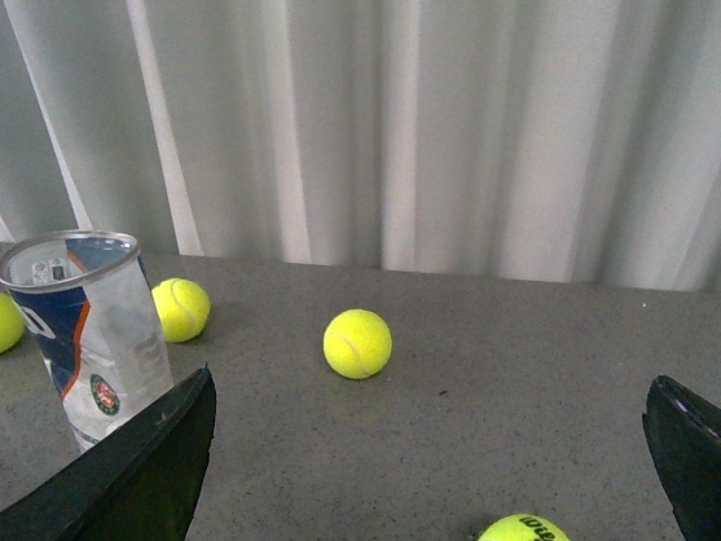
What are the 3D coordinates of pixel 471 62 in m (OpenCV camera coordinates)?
(0.123, -0.229, 0.562)

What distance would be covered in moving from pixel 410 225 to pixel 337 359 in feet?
0.793

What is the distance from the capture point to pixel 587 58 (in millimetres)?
534

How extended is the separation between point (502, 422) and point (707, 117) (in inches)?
15.95

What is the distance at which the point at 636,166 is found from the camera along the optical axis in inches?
23.91

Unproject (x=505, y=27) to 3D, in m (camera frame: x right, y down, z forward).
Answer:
(0.155, -0.260, 0.544)

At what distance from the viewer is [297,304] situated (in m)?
0.635

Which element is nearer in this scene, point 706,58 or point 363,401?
point 363,401

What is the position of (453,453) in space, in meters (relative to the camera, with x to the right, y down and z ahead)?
(0.079, 0.155, 0.431)

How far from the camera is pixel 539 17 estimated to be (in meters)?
0.529

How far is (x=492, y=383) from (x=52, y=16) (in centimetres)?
63.5

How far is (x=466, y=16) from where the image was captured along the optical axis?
0.537 meters

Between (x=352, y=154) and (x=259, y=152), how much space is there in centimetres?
12.4

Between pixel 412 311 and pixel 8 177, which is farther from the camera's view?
pixel 8 177

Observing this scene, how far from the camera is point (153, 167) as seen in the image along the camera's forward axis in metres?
0.712

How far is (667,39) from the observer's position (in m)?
0.531

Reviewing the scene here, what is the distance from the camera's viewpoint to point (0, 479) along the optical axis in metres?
0.425

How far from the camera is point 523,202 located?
0.628 meters

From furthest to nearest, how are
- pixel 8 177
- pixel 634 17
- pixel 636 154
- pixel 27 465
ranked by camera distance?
pixel 8 177 → pixel 636 154 → pixel 634 17 → pixel 27 465

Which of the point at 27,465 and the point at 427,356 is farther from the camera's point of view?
the point at 427,356

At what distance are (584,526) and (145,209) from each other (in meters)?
0.676

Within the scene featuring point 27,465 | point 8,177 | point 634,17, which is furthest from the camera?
point 8,177

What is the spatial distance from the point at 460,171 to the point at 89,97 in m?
0.473
